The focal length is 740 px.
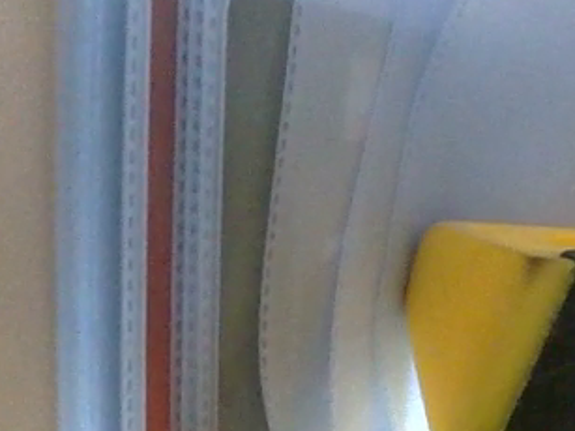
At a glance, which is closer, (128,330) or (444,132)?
(128,330)

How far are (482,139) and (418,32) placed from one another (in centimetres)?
2.1

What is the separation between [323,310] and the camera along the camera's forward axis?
0.347 ft

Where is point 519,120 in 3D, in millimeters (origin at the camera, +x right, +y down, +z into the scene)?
(39, -16, 121)

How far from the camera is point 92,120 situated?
8.2cm

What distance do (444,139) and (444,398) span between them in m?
0.041

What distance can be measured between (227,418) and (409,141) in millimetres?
48

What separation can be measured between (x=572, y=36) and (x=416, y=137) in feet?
0.120

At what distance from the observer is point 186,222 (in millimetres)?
88

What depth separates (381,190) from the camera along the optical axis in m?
0.109

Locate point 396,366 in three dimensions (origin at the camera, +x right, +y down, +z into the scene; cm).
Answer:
(1.8, 2.4, 11.7)

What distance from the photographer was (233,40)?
0.089 metres

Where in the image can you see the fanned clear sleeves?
(516,104)

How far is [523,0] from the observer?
0.387 feet

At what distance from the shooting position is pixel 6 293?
0.085 meters

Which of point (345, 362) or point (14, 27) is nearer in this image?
point (14, 27)

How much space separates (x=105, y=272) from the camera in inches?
3.32
